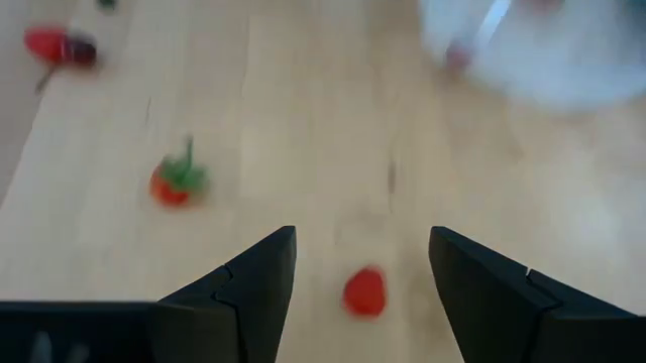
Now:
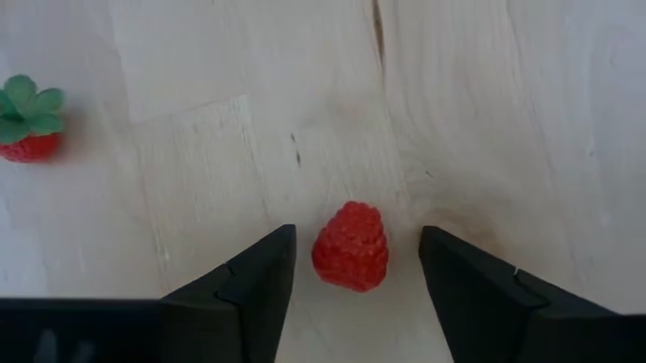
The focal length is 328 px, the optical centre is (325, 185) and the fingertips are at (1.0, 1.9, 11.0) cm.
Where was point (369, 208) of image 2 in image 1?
[378, 273]
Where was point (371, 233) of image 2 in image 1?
[379, 284]
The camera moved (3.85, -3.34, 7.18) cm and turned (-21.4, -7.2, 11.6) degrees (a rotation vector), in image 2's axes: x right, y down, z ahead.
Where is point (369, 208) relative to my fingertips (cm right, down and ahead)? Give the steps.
Same point in image 1: (378, 273)
Lens distortion: small
Without the rotation = (378, 273) rotated by (21.4, 7.2, -11.6) degrees = (424, 133)
Disparity in y = 133 − 208 = -75 px
Pixels from centre = 133 − 185 = -52 px
Depth = (focal length × move down − pixels from centre × move ahead) / disparity = (328 × (-3.34) − (-52) × 7.18) / (-75) = (-1095.52 − (-373.36)) / (-75) = -722.16 / (-75) = 9.6 cm
Right of the camera = (x − centre x) × depth / focal length = (369 − 325) × 9.6 / 328 = 1.3 cm
Down from the camera = (y − centre y) × depth / focal length = (208 − 185) × 9.6 / 328 = 0.7 cm
From the fingertips = (right, down, depth) − fingertips = (1.3, 0.7, 9.6) − (1.0, 1.9, 11.0) = (0.3, -1.2, -1.4) cm
Between the fingers? maybe
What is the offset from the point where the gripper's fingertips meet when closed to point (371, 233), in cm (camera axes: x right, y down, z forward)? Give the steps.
Same point in image 1: (379, 284)
Lens distortion: small
Without the rotation = (379, 284) rotated by (21.4, 7.2, -11.6) degrees = (427, 143)
Disparity in y = 143 − 233 = -90 px
Pixels from centre = 143 − 185 = -42 px
Depth = (focal length × move down − pixels from centre × move ahead) / disparity = (328 × (-3.34) − (-42) × 7.18) / (-90) = (-1095.52 − (-301.56)) / (-90) = -793.96 / (-90) = 8.8 cm
Right of the camera = (x − centre x) × depth / focal length = (371 − 325) × 8.8 / 328 = 1.2 cm
Down from the camera = (y − centre y) × depth / focal length = (233 − 185) × 8.8 / 328 = 1.3 cm
From the fingertips = (right, down, depth) − fingertips = (1.2, 1.3, 8.8) − (1.0, 1.9, 11.0) = (0.2, -0.6, -2.2) cm
Between the fingers? maybe
